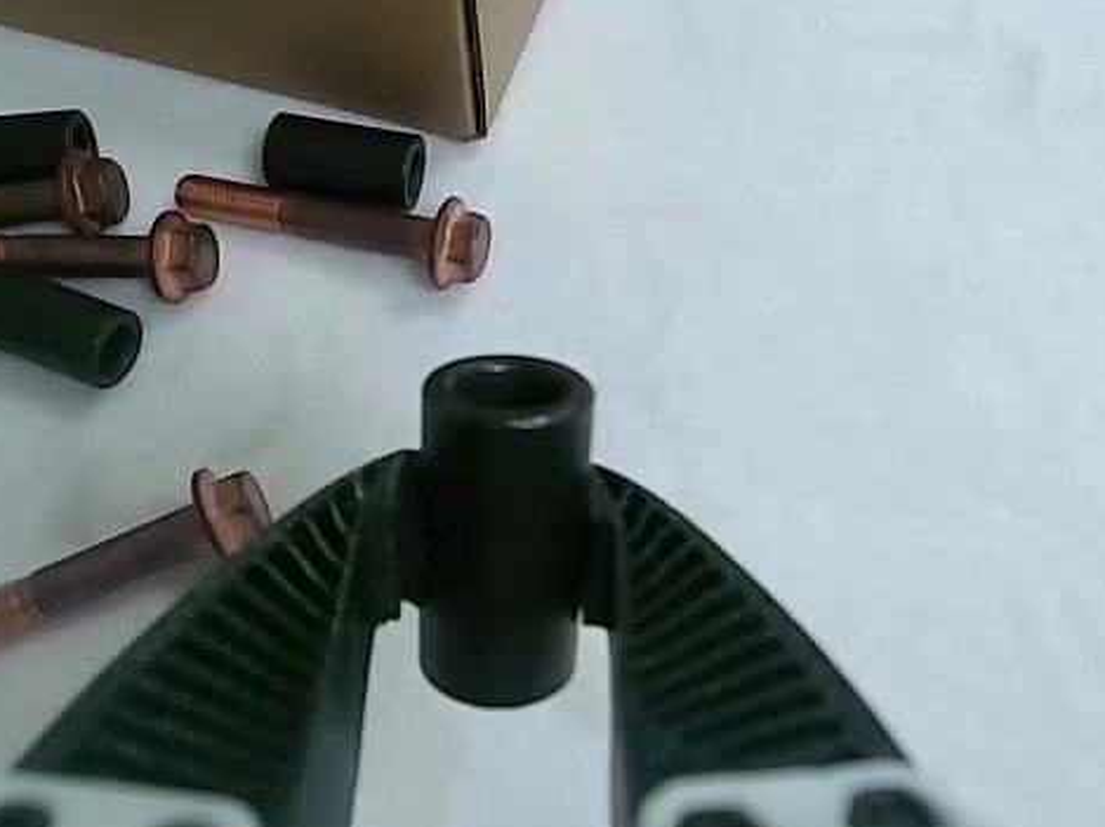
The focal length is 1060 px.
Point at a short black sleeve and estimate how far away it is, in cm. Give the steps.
Pixel: (507, 559)
Endpoints: (502, 708), (511, 357)
Span in pixels = sqrt((511 - 502)**2 + (708 - 357)**2) = 351 px
Real span ~ 4.6 cm
Distance from the camera = focal length * real span / span in pixels = 1060 * 4.6 / 351 = 13.9 cm
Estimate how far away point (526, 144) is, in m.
0.259
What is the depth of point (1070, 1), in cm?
27.2
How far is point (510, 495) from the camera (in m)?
0.127
